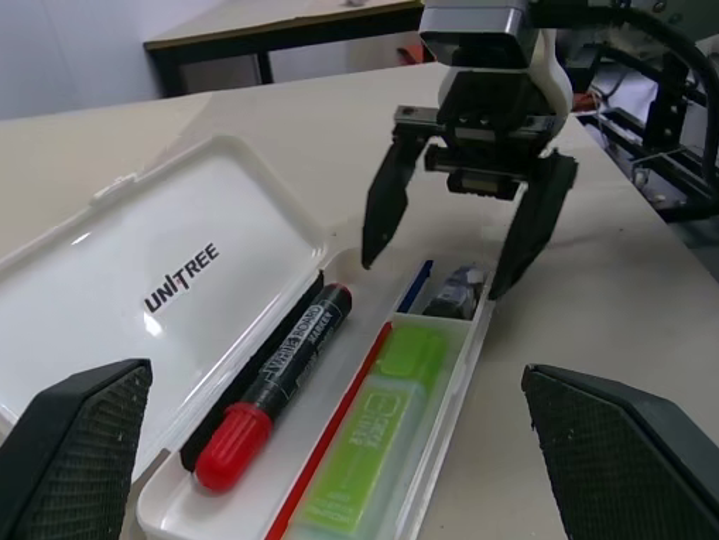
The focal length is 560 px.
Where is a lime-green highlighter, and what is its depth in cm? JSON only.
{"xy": [338, 516], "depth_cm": 17.6}
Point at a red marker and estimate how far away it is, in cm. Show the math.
Position in the image: (243, 431)
Edges: (258, 376), (291, 397)
Apparent size = √((291 - 258)² + (397 - 376)²) = 39 px
Physical size ≈ 1.6 cm
Depth = focal length · physical size / apparent size = 560 · 1.6 / 39 = 23.0 cm
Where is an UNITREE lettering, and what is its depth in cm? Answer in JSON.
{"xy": [178, 282], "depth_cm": 24.3}
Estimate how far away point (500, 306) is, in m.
0.271
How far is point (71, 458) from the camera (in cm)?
6.8
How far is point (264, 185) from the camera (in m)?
0.304
